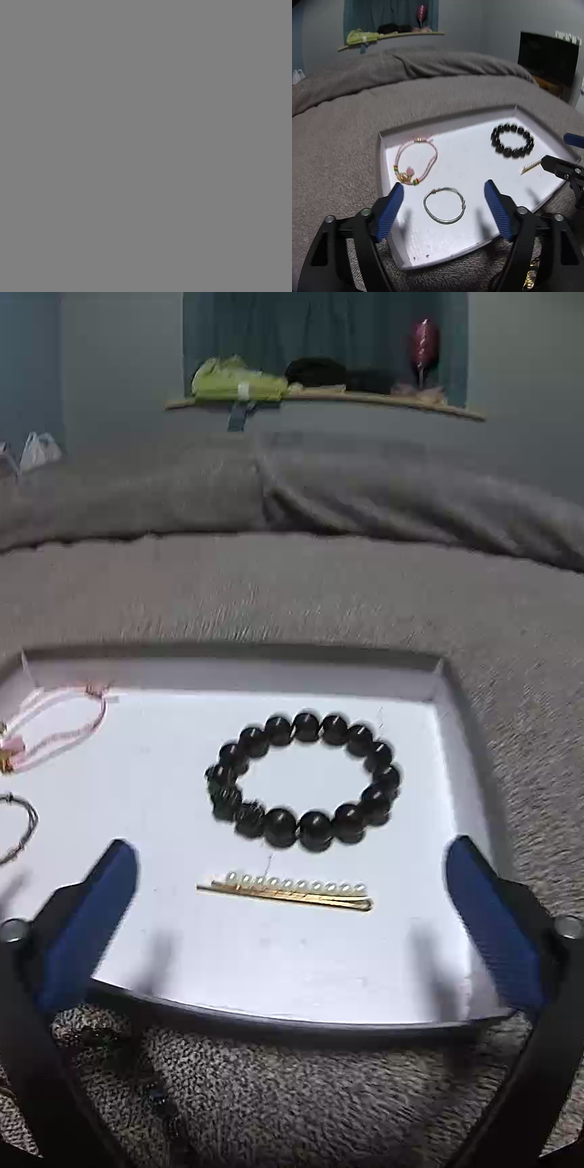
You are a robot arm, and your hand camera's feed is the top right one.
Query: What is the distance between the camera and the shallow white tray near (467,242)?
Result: About 11.3 cm from the camera.
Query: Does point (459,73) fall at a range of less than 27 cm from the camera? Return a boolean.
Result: false
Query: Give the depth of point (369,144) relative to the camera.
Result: Depth: 23.8 cm.
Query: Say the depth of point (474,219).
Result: Looks like 13.2 cm.
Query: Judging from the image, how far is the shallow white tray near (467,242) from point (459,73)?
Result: About 63.1 cm apart.
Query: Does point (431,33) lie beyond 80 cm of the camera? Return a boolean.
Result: true
